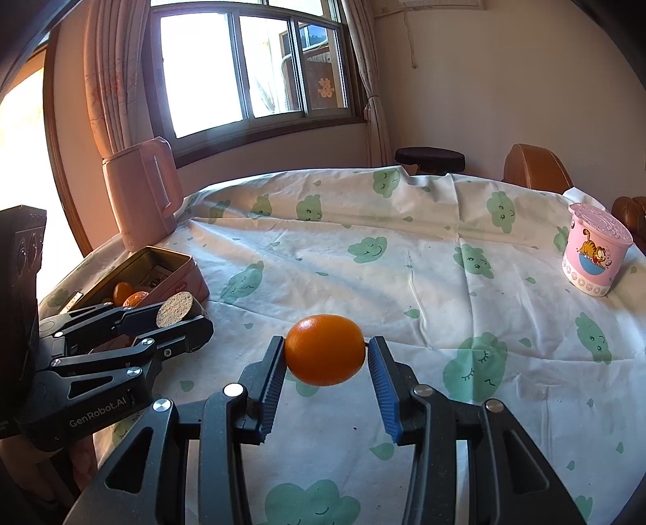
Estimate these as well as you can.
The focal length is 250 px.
How much larger is the depth of the spot at [302, 147] than that of the spot at [177, 324] (centimetres)? 142.0 centimeters.
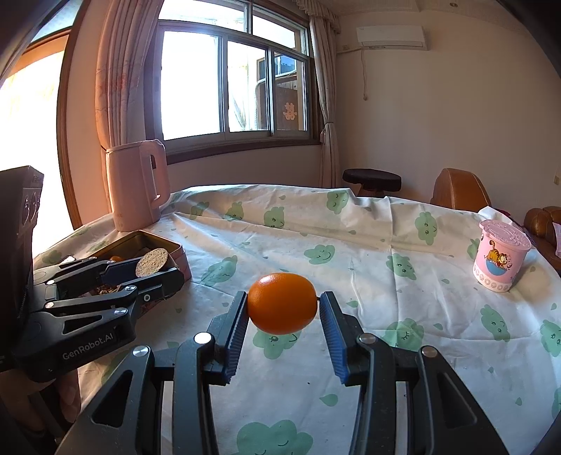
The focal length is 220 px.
How much larger is the depth of the spot at [273, 172] than that of the spot at [296, 341] (centimetres)? 161.1 centimeters.
